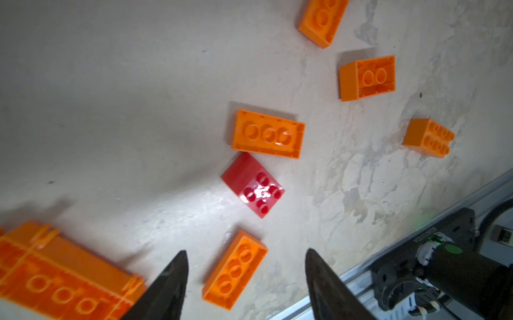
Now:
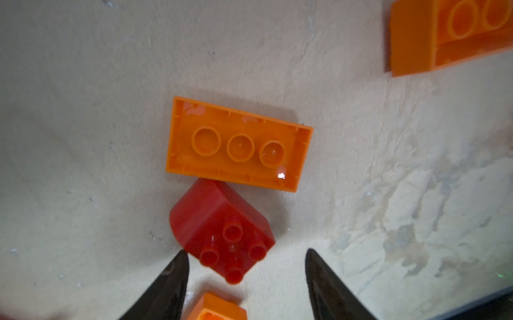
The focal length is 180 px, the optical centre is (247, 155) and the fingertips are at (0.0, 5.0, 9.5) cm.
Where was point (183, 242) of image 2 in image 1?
[233, 188]
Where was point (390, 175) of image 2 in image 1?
[344, 156]
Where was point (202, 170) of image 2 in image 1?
[250, 147]
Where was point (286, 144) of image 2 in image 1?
[292, 132]
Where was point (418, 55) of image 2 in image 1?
[351, 92]
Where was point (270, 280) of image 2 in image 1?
[278, 225]
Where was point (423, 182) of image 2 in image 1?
[360, 161]
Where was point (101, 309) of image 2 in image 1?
[168, 246]
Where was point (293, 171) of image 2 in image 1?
[296, 147]
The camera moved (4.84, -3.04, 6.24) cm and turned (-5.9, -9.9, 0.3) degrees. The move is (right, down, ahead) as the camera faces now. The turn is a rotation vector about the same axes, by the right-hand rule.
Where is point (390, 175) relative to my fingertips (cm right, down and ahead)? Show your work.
Same point in image 1: (344, 156)
Lens distortion: small
Corrected for the turn = (344, 156) rotated by (5.9, 9.9, -0.3) degrees = (389, 136)
Disparity in y = 136 - 175 = -39 px
Pixels from centre = 136 - 155 = -19 px
Depth = (focal length * move down - pixels from centre * move ahead) / disparity = (180 * (-3.04) - (-19) * 6.24) / (-39) = (-547.2 - (-118.56)) / (-39) = -428.64 / (-39) = 11.0 cm
Right of the camera = (x - centre x) * depth / focal length = (390 - 247) * 11.0 / 180 = 8.7 cm
Down from the camera = (y - centre y) * depth / focal length = (175 - 155) * 11.0 / 180 = 1.2 cm
From the fingertips = (right, down, depth) - fingertips = (8.7, 1.2, 11.0) - (0.0, 5.0, 9.5) = (8.7, -3.8, 1.5) cm
If I closed now, would that point be between the fingertips? no
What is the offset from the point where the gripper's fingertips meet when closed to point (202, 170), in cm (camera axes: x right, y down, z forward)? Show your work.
Same point in image 1: (250, 147)
Lens distortion: small
Corrected for the turn = (250, 147) rotated by (5.9, 9.9, -0.3) degrees = (282, 128)
Disparity in x = 282 - 202 = 80 px
Pixels from centre = 282 - 247 = 35 px
Depth = (focal length * move right - pixels from centre * move ahead) / disparity = (180 * 4.84 - 35 * 6.24) / 80 = (871.2 - 218.4) / 80 = 652.8 / 80 = 8.2 cm
Right of the camera = (x - centre x) * depth / focal length = (202 - 247) * 8.2 / 180 = -2.0 cm
Down from the camera = (y - centre y) * depth / focal length = (170 - 155) * 8.2 / 180 = 0.7 cm
From the fingertips = (right, down, depth) - fingertips = (-2.0, 0.7, 8.2) - (0.0, 5.0, 9.5) = (-2.0, -4.3, -1.3) cm
If I closed now, would that point be between the fingertips? no
